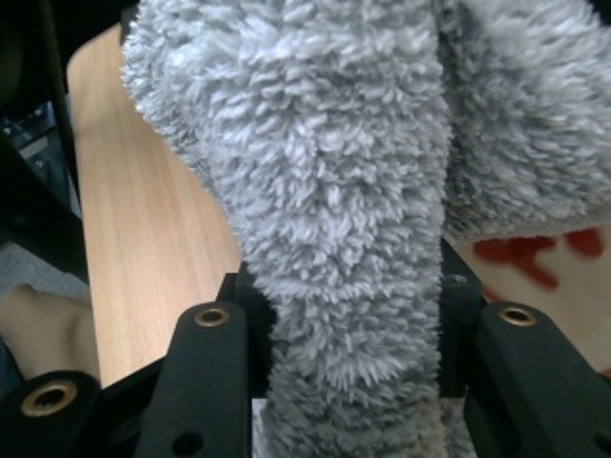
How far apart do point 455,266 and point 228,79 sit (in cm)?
5.6

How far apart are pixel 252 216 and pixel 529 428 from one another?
5.2cm

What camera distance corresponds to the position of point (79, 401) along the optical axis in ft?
0.187

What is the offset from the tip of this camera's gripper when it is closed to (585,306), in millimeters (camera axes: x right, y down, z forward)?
(118, 29, 74)

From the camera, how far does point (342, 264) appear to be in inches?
2.83

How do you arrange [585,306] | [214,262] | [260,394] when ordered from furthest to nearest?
[214,262]
[585,306]
[260,394]

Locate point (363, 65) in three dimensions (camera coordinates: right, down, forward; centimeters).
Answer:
(0.9, -2.6, 6.6)

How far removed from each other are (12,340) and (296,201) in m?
0.289

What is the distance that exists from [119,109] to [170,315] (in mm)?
192

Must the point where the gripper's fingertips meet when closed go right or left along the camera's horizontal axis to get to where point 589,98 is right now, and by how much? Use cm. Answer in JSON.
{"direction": "right", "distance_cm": 3.7}

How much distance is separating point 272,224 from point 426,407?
0.145ft

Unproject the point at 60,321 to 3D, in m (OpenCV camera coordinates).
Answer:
(-0.166, 0.063, 0.279)

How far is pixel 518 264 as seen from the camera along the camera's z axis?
0.665ft

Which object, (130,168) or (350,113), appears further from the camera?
(130,168)

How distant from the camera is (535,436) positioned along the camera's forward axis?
0.051 meters

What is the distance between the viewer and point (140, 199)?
30.0 cm

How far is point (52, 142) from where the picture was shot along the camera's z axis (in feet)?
4.259

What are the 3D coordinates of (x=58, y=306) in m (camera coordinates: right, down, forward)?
(-0.173, 0.054, 0.288)

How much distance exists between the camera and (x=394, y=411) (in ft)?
0.245

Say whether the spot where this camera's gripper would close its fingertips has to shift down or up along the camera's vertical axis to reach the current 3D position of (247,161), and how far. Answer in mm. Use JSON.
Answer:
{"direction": "up", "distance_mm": 18}

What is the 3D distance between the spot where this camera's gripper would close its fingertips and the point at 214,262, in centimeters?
16.2

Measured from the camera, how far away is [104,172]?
0.323 m

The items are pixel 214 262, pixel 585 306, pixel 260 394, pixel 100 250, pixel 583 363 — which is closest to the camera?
pixel 583 363

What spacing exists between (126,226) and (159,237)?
1.25 inches

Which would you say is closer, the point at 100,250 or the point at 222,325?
the point at 222,325

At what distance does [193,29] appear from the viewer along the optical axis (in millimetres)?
68

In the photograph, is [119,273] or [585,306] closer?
[585,306]
